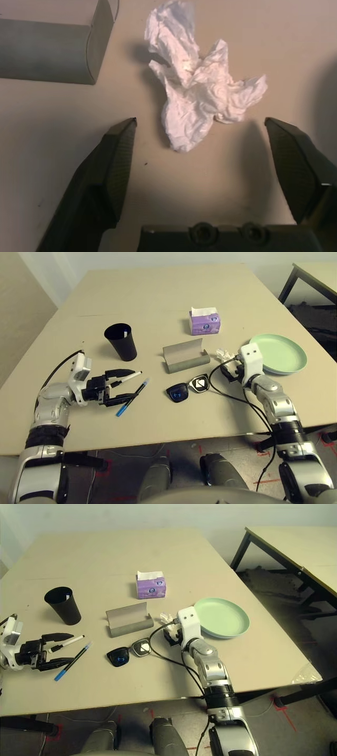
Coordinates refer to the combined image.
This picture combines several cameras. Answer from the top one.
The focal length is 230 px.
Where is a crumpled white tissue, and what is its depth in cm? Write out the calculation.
Position in the image: (196, 92)
Edges: (158, 7), (224, 123)
Apparent span = √((224 − 158)² + (123 − 7)²) = 133 px
Actual span ≈ 7.4 cm
Depth = focal length × actual span ÷ apparent span = 230 × 7.4 ÷ 133 = 12.8 cm
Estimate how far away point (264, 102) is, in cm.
14.6
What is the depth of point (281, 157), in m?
0.11
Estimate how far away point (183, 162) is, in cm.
12.2
